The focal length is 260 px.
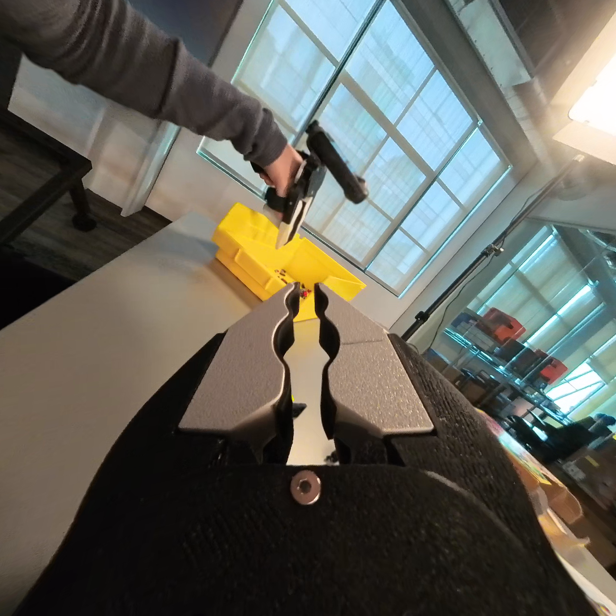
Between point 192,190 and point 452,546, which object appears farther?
point 192,190

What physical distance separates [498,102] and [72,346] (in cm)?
404.1

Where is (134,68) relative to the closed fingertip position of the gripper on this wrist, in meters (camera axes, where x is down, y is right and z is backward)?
(-0.259, -0.197, -0.141)

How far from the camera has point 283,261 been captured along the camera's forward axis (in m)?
0.661

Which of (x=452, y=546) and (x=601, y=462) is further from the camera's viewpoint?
(x=601, y=462)

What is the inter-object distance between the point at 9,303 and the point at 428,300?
12.397ft

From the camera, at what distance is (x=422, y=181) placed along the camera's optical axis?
3043mm

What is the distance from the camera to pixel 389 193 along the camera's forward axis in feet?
9.903

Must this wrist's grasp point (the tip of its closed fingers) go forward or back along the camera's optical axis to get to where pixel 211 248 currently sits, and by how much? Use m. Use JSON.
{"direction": "forward", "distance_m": 0.332}

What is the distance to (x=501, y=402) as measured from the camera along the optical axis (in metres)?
4.187

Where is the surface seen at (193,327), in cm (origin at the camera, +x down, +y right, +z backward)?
(1.9, -11.5, -25.9)

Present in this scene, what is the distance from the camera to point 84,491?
0.376 ft

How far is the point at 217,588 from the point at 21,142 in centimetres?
327.8

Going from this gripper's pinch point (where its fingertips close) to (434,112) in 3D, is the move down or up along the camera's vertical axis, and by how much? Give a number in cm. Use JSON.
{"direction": "up", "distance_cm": 206.1}

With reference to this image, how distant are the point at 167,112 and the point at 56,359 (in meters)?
0.329

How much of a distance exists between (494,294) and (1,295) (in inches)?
195.20

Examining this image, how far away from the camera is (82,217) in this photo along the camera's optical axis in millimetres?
1555

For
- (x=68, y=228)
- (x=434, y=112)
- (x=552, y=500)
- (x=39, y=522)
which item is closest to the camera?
(x=39, y=522)

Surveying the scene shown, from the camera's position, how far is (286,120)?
2.489 meters

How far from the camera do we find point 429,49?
2.462 meters

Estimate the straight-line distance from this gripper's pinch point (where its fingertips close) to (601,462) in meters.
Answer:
4.222

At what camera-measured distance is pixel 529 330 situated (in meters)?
4.581

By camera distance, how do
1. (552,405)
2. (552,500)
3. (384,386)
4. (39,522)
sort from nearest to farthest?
1. (384,386)
2. (39,522)
3. (552,500)
4. (552,405)

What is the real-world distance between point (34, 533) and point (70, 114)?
9.668ft

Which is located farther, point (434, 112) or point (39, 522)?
point (434, 112)

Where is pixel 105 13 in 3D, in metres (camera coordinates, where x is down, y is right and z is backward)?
(-0.305, -0.209, -0.268)

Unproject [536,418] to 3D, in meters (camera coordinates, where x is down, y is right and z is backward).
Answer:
(1.481, 3.059, -3.454)
